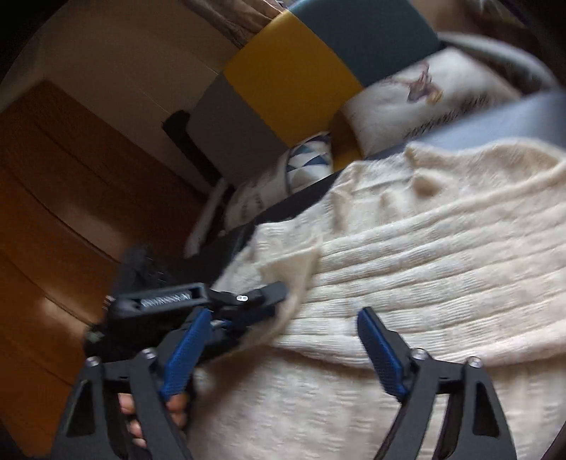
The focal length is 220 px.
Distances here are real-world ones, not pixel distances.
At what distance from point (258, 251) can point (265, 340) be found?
0.407 feet

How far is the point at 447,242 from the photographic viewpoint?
0.414 ft

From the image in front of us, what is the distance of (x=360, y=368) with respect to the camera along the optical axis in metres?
0.130

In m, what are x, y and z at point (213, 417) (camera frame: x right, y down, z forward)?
(-0.081, 0.205, 0.195)

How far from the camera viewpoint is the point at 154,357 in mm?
69

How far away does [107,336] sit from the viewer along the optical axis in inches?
4.19

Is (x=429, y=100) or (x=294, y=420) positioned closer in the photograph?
(x=294, y=420)

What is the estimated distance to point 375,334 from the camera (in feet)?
0.291

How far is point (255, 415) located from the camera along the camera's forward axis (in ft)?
0.525

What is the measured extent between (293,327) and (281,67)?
2.652ft

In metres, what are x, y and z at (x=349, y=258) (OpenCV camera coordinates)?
(0.059, 0.010, 0.184)

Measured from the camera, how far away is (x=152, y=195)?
127.3 centimetres

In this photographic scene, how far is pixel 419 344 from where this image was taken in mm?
107

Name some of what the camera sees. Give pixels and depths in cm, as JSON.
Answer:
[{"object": "deer pillow", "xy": [424, 95], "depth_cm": 35.2}, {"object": "sofa", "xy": [293, 74], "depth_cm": 58.9}]

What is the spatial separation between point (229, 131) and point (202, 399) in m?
0.947

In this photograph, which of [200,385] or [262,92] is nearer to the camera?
[200,385]

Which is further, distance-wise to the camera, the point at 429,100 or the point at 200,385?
the point at 429,100

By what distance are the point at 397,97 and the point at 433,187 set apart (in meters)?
0.449
